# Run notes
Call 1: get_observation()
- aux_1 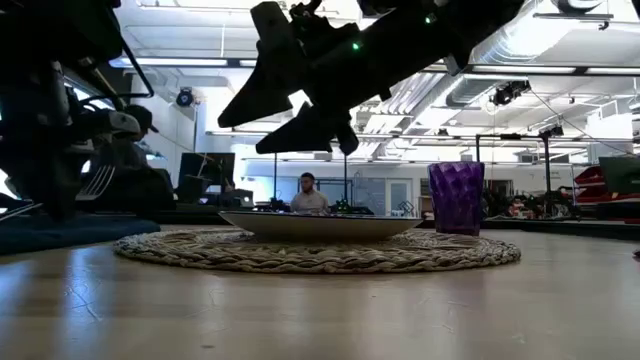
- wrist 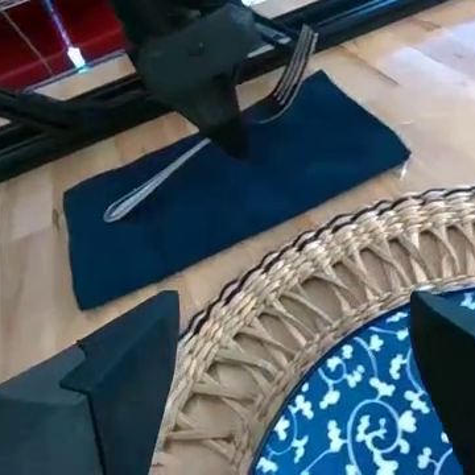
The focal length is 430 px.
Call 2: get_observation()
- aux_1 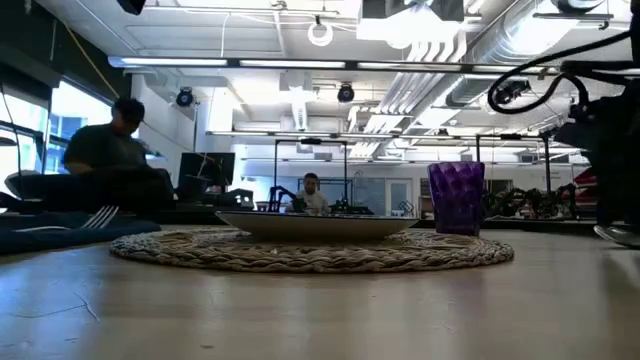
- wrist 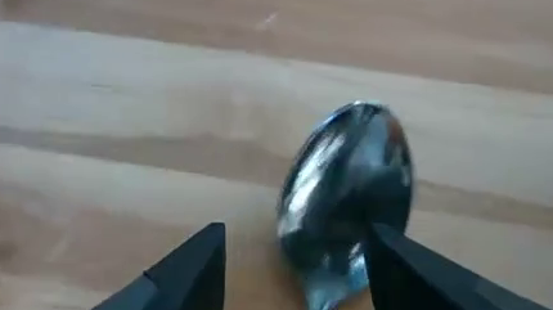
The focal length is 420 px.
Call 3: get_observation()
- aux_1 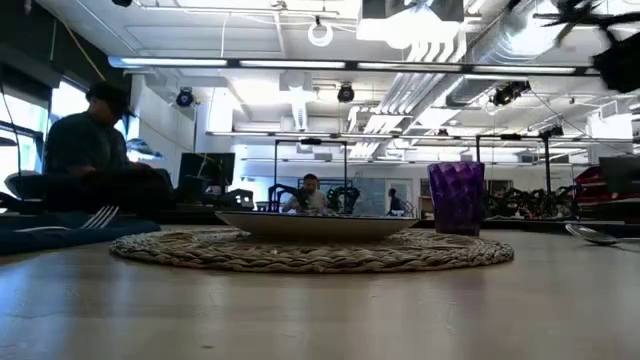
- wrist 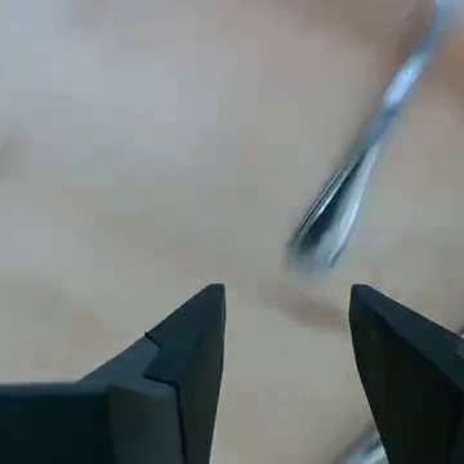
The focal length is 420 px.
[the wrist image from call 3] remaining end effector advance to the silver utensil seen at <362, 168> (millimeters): 60
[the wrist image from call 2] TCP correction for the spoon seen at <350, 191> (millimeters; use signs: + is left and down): (-13, -10)
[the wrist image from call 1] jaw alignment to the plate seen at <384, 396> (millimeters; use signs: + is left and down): (-40, 69)
